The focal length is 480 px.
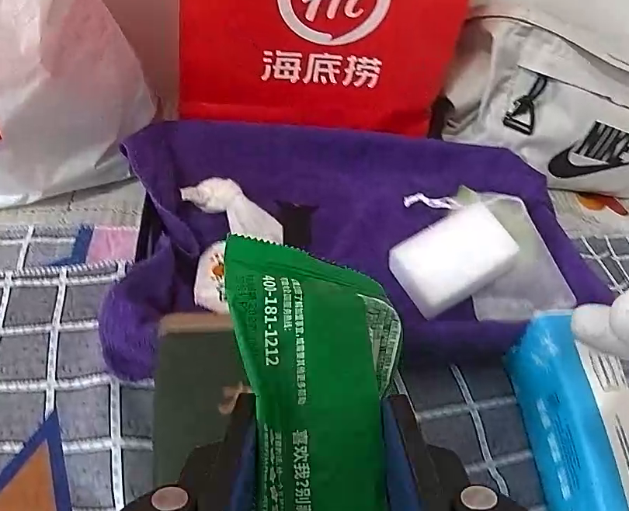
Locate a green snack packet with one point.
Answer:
[314, 447]

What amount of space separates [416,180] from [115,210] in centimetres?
25.8

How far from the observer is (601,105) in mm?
414

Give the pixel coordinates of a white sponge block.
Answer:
(454, 265)

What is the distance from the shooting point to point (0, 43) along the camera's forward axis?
212 mm

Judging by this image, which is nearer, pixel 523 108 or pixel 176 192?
pixel 176 192

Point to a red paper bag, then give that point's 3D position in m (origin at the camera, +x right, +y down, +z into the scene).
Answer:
(330, 5), at (0.011, -0.190, 0.326)

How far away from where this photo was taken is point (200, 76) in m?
0.360

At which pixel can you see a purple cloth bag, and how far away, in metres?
(353, 206), 0.385 metres

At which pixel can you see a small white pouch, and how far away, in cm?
(229, 206), 34.1 cm

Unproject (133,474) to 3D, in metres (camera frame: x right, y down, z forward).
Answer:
(-0.094, 0.112, 0.216)

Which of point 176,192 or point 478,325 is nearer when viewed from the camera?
point 478,325

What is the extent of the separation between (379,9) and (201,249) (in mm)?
226

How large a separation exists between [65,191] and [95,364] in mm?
148

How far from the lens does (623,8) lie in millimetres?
474

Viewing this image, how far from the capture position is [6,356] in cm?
24.7

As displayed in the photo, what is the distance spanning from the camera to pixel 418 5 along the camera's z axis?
33.6 cm

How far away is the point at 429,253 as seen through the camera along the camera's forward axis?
1.014 feet

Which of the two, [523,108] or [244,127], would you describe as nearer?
[244,127]

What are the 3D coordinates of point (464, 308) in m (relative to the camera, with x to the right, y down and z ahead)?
(0.108, 0.037, 0.330)

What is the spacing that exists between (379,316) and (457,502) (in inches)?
2.72

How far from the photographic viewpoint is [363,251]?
35.1 cm
